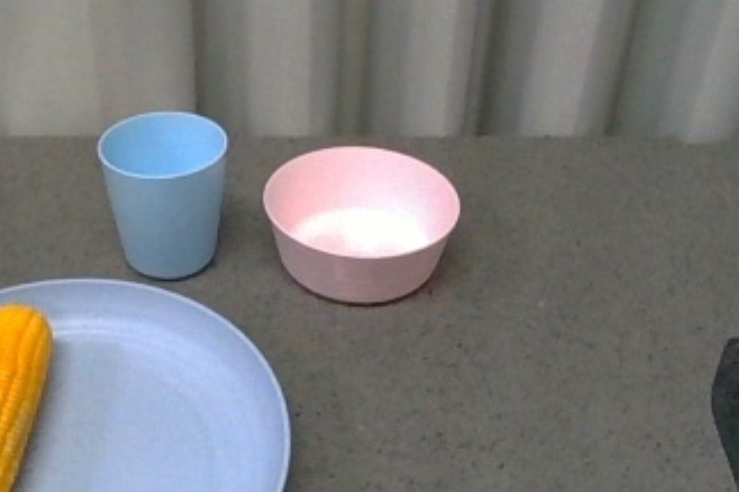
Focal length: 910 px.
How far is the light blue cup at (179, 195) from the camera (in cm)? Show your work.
Actual span ≈ 6.6 cm
Opposite edges: (108, 195), (220, 195)
Apparent span = 220 - 108 = 112 px
Depth = focal length × actual span / apparent span = 910 × 6.6 / 112 = 53.6 cm
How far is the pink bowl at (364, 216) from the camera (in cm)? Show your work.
Actual span ≈ 11.2 cm
Opposite edges: (273, 225), (454, 225)
Apparent span = 454 - 273 = 181 px
Depth = focal length × actual span / apparent span = 910 × 11.2 / 181 = 56.3 cm
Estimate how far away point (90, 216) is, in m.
0.619
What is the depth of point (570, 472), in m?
0.429
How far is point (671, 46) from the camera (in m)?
0.702
